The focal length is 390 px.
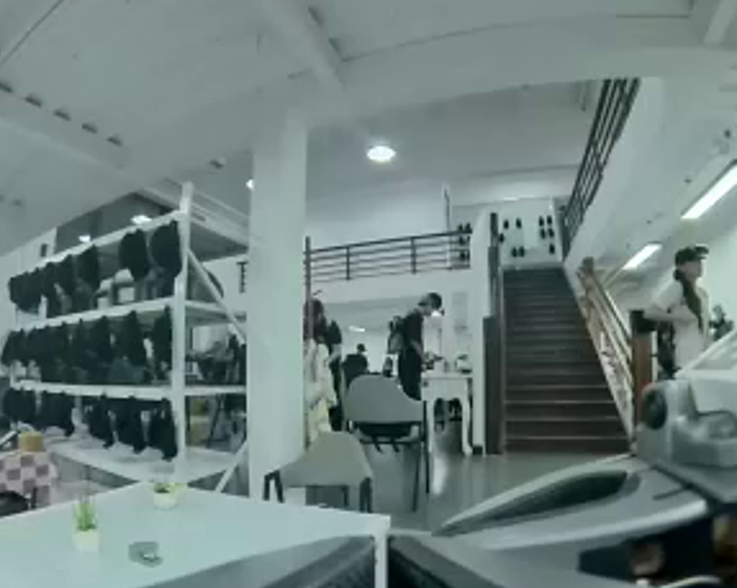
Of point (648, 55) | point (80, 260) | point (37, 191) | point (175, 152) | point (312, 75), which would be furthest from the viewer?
point (37, 191)

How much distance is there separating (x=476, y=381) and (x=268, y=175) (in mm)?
2483

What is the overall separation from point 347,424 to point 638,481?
7.429 ft

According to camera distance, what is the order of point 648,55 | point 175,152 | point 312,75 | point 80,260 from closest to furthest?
point 648,55, point 80,260, point 312,75, point 175,152

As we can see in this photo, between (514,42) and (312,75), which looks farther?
(312,75)

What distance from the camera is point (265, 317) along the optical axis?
6.733 ft

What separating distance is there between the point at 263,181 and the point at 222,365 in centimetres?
109.9

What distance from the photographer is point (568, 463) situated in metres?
2.788

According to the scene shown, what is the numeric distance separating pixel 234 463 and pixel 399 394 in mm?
972

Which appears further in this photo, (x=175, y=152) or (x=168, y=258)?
(x=175, y=152)

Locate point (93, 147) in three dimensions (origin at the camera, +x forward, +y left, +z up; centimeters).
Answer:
(256.4, 208.5, 116.6)

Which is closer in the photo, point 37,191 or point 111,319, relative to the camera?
point 111,319

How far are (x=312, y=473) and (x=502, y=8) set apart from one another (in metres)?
2.568

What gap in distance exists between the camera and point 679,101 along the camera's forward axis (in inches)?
82.76

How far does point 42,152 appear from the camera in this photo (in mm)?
2637

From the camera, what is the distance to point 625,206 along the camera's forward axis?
3.780m

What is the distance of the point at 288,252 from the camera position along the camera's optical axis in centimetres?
217.9

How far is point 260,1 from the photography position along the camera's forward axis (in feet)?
4.986

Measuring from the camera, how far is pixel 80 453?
1.804m

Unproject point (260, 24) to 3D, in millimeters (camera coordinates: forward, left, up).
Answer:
(1882, 578, 1475)

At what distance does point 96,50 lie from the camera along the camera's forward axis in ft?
6.008

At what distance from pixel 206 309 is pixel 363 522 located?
4.689ft

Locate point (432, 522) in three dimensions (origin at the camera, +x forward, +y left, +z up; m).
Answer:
(1.851, -0.348, -1.229)
